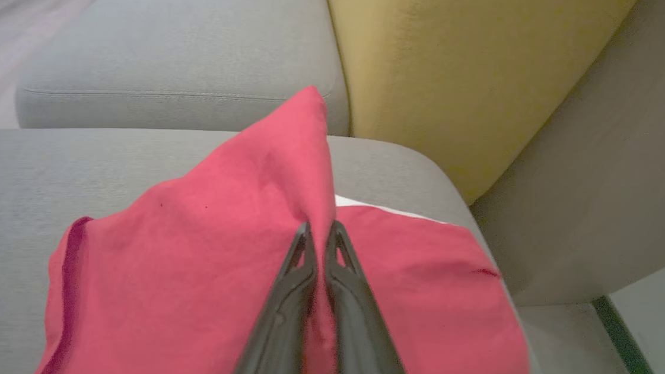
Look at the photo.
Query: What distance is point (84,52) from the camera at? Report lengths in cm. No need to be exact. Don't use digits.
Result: Forty-seven centimetres
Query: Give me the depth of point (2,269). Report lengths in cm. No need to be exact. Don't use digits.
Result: Nineteen centimetres
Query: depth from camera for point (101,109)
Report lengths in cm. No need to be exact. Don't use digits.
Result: Forty-three centimetres
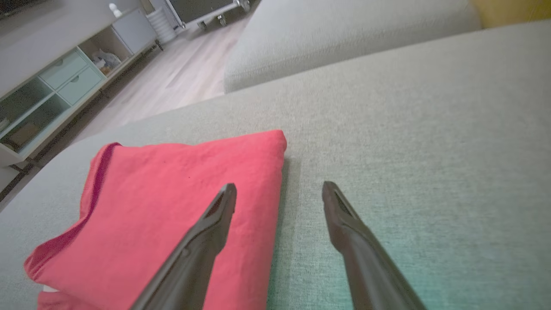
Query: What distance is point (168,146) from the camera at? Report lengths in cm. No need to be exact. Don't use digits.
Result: Eighteen centimetres
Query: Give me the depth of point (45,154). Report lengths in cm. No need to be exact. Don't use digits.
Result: One hundred sixty-five centimetres
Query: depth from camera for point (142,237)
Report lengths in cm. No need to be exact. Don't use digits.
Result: Fourteen centimetres
